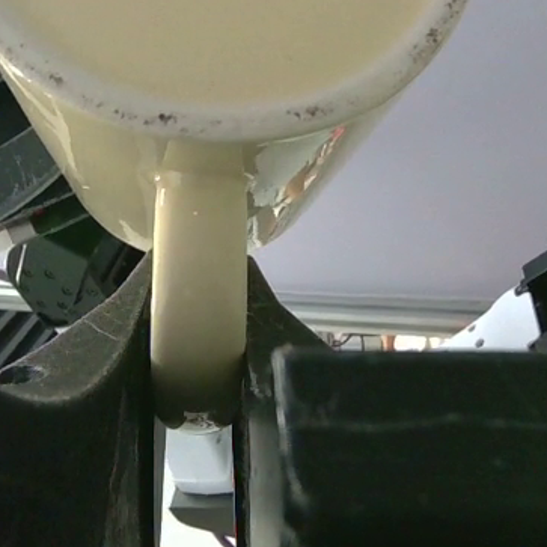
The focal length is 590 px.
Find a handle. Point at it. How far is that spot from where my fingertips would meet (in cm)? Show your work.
Where the fingertips would meet: pixel (218, 258), depth ≈ 14.9 cm
Handle: pixel (198, 309), depth ≈ 9.7 cm
Ahead = object depth - fingertip depth = 9.7 - 14.9 = -5.2 cm
Right of the fingertips ≈ -0.2 cm
Down from the fingertips ≈ 0.2 cm
Distance = √(ahead² + right² + down²) = √((-5.2)² + (-0.2)² + 0.2²) = 5.2 cm
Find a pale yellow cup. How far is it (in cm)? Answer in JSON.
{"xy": [201, 11], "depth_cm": 9.6}
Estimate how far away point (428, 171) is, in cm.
60.6
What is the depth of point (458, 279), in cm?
67.0
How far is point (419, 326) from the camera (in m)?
0.675
